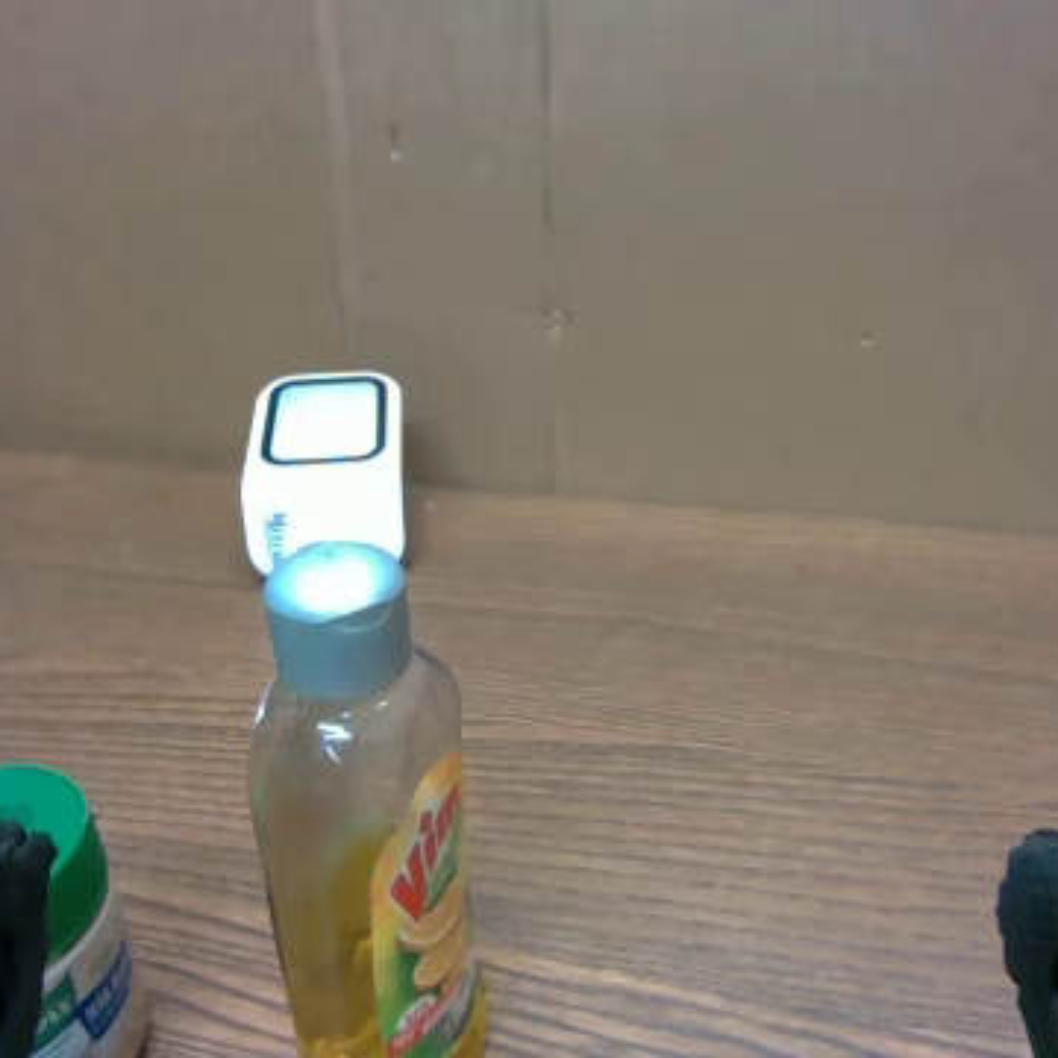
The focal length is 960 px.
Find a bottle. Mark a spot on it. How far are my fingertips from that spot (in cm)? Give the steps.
Where the fingertips would meet: pixel (545, 875), depth ≈ 9.5 cm
Bottle: pixel (357, 759), depth ≈ 21.1 cm
Ahead = object depth − fingertip depth = 21.1 − 9.5 = 11.6 cm
Right of the fingertips ≈ -4.2 cm
Down from the fingertips ≈ 1.7 cm
Total distance = √(ahead² + right² + down²) = √(11.6² + (-4.2)² + 1.7²) = 12.5 cm
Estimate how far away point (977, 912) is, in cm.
32.4
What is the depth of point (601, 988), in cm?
30.0
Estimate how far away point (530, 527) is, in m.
0.615
